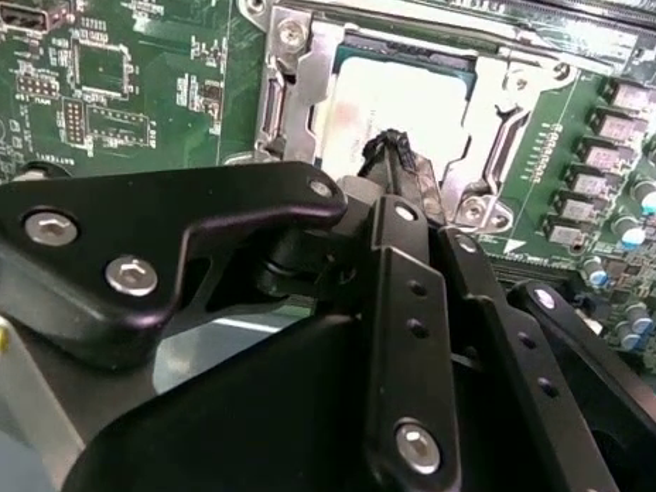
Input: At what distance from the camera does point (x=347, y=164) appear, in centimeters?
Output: 18.2 centimeters
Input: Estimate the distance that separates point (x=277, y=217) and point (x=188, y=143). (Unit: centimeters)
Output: 9.9 centimeters
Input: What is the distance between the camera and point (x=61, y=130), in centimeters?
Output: 19.1 centimeters
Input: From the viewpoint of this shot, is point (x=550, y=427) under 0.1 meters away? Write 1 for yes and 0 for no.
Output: 1
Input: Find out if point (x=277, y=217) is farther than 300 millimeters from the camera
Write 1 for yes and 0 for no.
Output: 0
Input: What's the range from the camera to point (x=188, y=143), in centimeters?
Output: 19.0 centimeters
